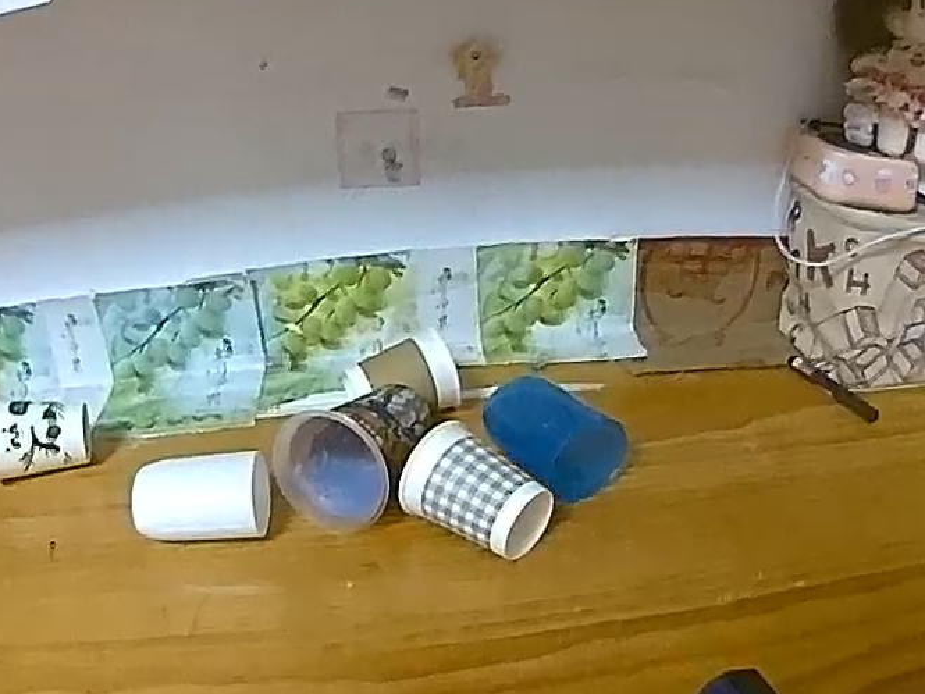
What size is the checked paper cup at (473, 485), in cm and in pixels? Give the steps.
True span ≈ 10.0 cm
Edges: (410, 457), (548, 520)
Span in pixels = √((548 − 410)² + (520 − 457)²) = 152 px
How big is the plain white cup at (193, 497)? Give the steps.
True span ≈ 10.1 cm
Edges: (130, 500), (272, 494)
Span in pixels = √((272 − 130)² + (500 − 494)²) = 142 px
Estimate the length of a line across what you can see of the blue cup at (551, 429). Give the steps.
True span ≈ 10.8 cm
Edges: (500, 388), (611, 479)
Span in pixels = √((611 − 500)² + (479 − 388)²) = 144 px
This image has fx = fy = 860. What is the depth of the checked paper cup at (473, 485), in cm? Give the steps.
Depth = focal length × true span / span in pixels = 860 × 10.0 / 152 = 56.6 cm
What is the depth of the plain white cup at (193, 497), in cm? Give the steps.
Depth = focal length × true span / span in pixels = 860 × 10.1 / 142 = 61.2 cm
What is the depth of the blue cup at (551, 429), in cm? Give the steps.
Depth = focal length × true span / span in pixels = 860 × 10.8 / 144 = 64.5 cm
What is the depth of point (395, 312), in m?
0.81
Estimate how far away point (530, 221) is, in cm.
76.2
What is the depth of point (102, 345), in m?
0.83
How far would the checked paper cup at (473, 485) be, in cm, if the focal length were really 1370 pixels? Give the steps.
Depth = focal length × true span / span in pixels = 1370 × 10.0 / 152 = 90.1 cm
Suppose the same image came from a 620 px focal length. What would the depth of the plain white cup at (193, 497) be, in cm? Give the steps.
Depth = focal length × true span / span in pixels = 620 × 10.1 / 142 = 44.1 cm
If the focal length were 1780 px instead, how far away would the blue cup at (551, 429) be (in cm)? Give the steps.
Depth = focal length × true span / span in pixels = 1780 × 10.8 / 144 = 133.5 cm
